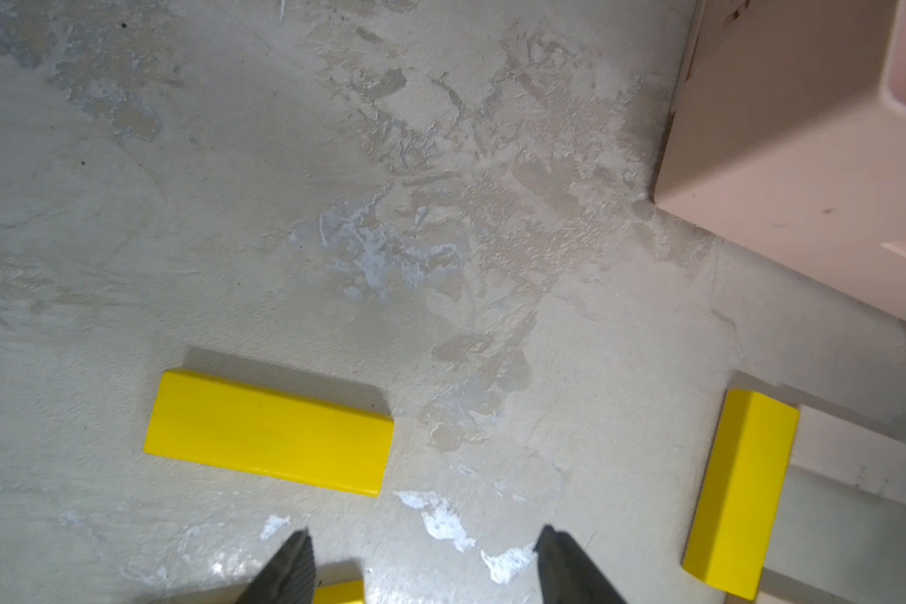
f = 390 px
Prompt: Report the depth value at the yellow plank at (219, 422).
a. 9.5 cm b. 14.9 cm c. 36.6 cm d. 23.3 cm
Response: b.

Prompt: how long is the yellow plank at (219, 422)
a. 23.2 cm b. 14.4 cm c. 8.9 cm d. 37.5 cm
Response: c.

